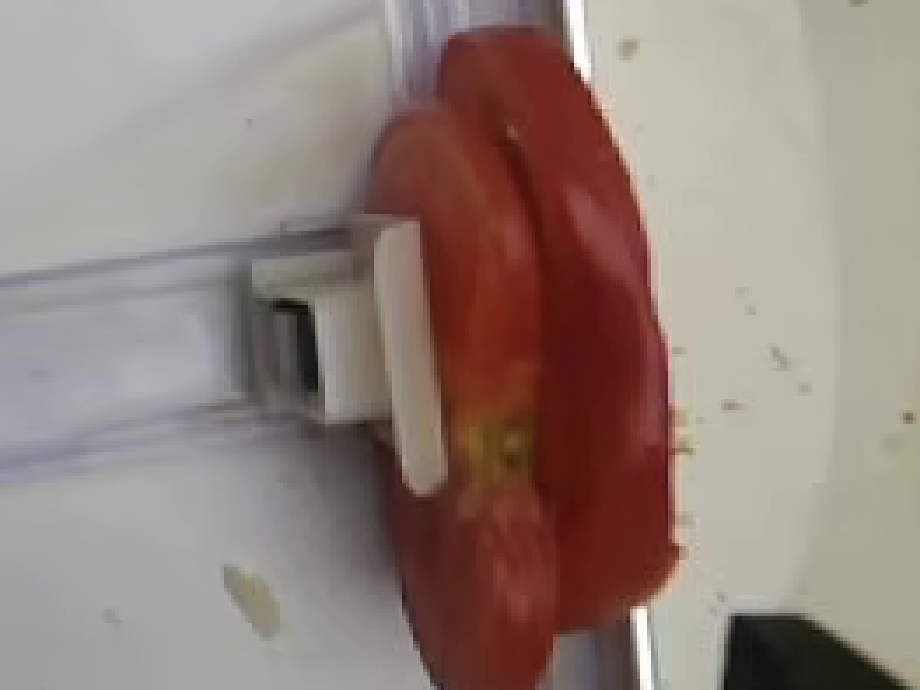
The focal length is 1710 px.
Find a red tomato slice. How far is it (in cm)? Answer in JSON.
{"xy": [512, 78], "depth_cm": 24.8}
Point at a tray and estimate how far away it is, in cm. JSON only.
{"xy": [816, 40], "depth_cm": 30.8}
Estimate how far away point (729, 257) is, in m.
0.308
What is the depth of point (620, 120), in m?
0.302
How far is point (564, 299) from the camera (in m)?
0.240
